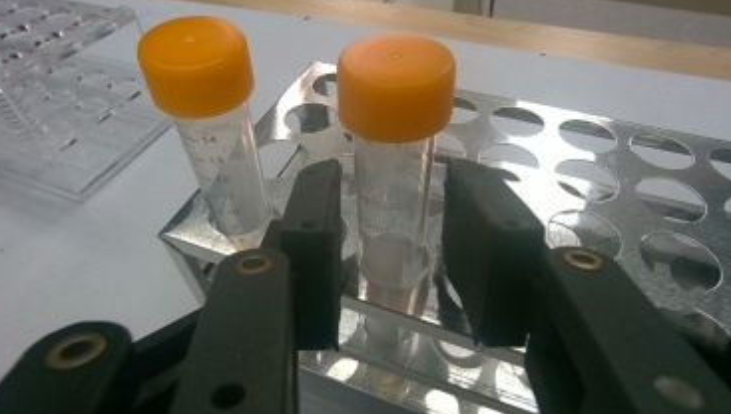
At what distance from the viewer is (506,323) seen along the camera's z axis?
81 mm

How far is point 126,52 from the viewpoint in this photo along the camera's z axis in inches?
13.24

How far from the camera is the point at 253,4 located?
1.450 ft

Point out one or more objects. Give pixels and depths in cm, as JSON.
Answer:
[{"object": "tube", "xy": [393, 162], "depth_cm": 8.1}]

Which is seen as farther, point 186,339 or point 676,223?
point 676,223

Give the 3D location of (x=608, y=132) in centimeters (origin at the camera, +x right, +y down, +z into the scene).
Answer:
(8.3, -2.6, 14.8)

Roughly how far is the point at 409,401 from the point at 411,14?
0.378 meters

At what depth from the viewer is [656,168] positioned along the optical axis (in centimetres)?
13.3

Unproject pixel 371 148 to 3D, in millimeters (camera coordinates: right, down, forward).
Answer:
(1, -11, 81)

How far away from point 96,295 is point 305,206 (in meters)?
0.155

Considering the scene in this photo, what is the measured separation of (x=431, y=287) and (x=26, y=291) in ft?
0.618

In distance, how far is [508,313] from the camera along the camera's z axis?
0.263ft

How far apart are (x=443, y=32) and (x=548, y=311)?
14.69 inches

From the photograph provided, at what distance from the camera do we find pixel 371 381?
0.147 meters

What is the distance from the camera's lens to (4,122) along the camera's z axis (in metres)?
0.215

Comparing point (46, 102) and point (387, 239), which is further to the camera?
point (46, 102)

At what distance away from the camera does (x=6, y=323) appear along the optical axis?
7.06 inches

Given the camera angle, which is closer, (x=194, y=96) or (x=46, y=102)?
(x=194, y=96)
